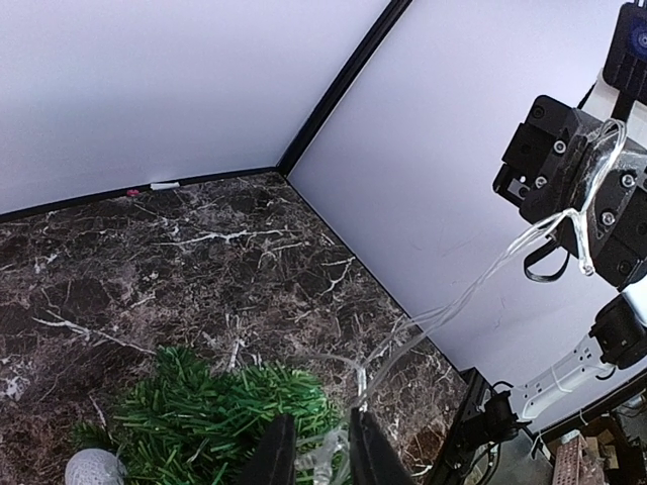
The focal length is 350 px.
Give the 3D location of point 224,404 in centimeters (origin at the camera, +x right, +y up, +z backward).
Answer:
(-4.2, -7.5, -14.6)

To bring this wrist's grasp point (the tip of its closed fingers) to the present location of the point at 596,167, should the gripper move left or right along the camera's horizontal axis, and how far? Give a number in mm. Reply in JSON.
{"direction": "right", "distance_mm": 88}

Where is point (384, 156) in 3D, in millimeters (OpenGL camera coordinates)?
(164, 206, -786)

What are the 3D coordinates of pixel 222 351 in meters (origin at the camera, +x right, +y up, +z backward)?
(-0.130, -0.151, -0.463)

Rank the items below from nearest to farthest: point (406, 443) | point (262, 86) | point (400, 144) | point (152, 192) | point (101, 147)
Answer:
1. point (101, 147)
2. point (406, 443)
3. point (152, 192)
4. point (262, 86)
5. point (400, 144)

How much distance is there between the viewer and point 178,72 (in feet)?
1.542

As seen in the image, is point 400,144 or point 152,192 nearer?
point 152,192

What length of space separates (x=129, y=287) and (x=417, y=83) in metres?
0.694

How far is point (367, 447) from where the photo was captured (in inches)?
3.09

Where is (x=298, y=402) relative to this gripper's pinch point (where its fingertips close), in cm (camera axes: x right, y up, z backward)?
(-1.0, -2.3, -6.4)

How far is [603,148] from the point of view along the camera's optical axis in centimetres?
8.6

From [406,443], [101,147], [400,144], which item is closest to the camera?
[101,147]

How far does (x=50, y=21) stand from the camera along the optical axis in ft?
0.851

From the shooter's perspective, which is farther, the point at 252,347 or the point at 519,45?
the point at 519,45

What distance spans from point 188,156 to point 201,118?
0.089 meters

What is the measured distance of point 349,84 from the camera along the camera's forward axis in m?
0.782

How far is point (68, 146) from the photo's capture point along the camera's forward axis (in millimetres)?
413

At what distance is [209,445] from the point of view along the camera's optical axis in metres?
0.145

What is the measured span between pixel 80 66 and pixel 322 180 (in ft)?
2.140

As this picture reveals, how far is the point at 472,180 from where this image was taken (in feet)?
2.230

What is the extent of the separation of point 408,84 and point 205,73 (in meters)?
0.446

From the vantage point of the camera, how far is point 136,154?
0.538m

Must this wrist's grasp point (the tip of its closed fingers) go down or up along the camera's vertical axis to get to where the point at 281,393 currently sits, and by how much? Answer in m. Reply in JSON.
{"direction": "down", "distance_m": 0.019}

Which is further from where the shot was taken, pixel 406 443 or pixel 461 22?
pixel 461 22

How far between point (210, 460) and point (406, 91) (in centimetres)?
77.1

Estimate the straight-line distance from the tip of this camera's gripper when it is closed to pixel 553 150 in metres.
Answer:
0.165

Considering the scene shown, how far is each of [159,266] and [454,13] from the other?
769 millimetres
